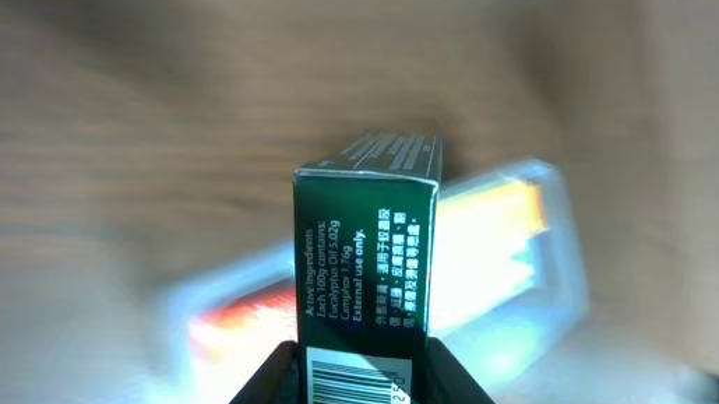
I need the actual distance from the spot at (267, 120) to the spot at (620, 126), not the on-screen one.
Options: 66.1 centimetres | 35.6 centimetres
66.1 centimetres

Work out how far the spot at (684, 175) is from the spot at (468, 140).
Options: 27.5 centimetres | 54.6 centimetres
54.6 centimetres

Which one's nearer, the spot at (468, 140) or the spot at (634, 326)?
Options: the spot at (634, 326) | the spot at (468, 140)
the spot at (468, 140)

